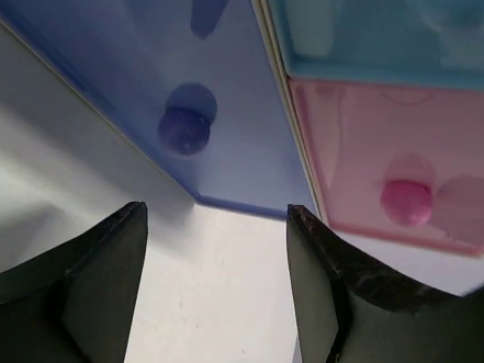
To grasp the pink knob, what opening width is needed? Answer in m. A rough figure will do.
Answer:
0.02 meters
